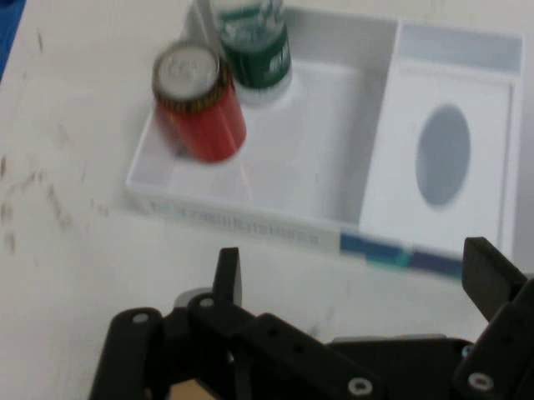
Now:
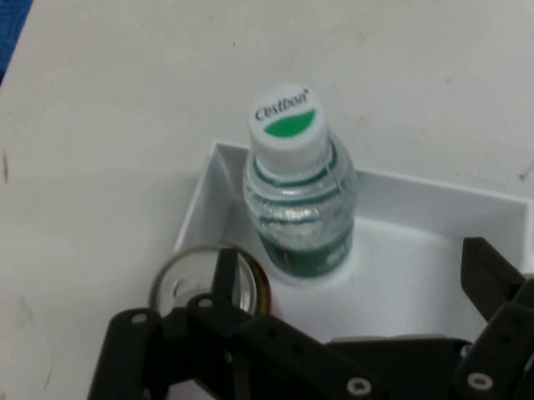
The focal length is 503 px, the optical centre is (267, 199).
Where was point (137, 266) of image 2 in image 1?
[141, 100]
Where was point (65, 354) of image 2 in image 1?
[95, 155]
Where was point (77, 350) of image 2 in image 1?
[103, 153]
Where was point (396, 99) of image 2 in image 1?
out of view
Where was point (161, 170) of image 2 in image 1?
[155, 38]
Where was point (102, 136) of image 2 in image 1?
[110, 17]
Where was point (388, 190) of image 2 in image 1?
[312, 26]
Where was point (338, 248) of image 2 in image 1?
[276, 54]
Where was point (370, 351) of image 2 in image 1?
on the gripper
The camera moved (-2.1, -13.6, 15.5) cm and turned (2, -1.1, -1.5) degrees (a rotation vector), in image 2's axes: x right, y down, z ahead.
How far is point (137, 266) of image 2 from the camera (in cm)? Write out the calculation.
Match in image 1: (141, 100)
Lens distortion: small
Without the rotation = (141, 100) rotated by (-2, 1.1, 1.5) degrees = (154, 115)
Shift in y = 115 - 266 = -151 px
Pixels from centre = 115 - 199 = -84 px
Depth = (focal length * move down - pixels from centre * move ahead) / shift = (503 * (-13.6) - (-84) * 15.5) / (-151) = (-6840.8 - (-1302)) / (-151) = -5538.8 / (-151) = 36.7 cm
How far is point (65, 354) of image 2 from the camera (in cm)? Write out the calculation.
Match in image 1: (95, 155)
Lens distortion: small
Without the rotation = (95, 155) rotated by (-2, 1.1, 1.5) degrees = (107, 169)
Shift in y = 169 - 354 = -185 px
Pixels from centre = 169 - 199 = -30 px
Depth = (focal length * move down - pixels from centre * move ahead) / shift = (503 * (-13.6) - (-30) * 15.5) / (-185) = (-6840.8 - (-465)) / (-185) = -6375.8 / (-185) = 34.5 cm
